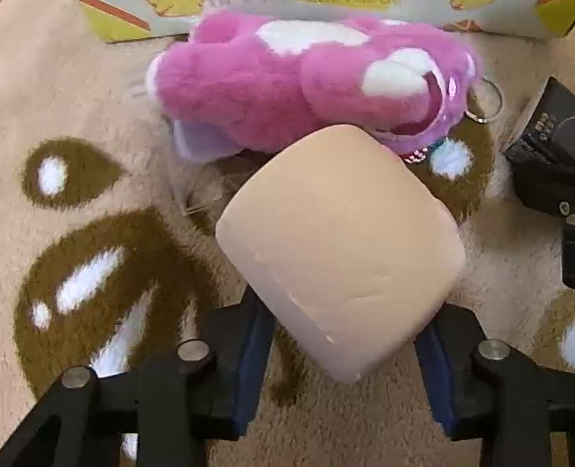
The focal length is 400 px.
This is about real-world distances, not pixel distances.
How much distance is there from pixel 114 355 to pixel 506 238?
16.7 cm

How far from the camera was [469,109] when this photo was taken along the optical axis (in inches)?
6.11

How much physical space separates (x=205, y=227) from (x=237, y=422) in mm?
96

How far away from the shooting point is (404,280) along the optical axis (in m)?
0.083

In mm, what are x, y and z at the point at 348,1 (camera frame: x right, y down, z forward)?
(23, -94, 143)

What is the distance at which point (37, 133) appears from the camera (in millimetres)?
168

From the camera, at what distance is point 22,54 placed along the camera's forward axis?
0.180 m

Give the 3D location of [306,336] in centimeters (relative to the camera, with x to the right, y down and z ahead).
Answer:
(0.4, 2.3, 8.8)

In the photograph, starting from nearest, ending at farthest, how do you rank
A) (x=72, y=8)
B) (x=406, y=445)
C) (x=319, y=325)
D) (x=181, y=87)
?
(x=319, y=325)
(x=181, y=87)
(x=406, y=445)
(x=72, y=8)

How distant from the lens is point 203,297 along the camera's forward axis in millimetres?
154

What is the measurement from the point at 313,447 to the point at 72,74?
0.200m

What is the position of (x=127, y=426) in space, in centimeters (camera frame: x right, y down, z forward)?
(-3.5, 4.2, 7.5)

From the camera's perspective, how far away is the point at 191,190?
158 mm

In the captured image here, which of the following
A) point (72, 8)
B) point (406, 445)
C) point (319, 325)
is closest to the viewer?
point (319, 325)

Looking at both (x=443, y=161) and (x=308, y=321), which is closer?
(x=308, y=321)

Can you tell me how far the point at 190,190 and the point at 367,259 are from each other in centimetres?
9.5

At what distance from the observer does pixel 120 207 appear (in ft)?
0.520

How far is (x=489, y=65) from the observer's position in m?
0.158

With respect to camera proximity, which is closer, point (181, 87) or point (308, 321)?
point (308, 321)

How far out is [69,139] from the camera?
0.541ft

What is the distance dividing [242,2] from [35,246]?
0.141 metres

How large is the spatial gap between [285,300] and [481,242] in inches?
3.87

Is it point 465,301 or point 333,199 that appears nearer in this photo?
point 333,199
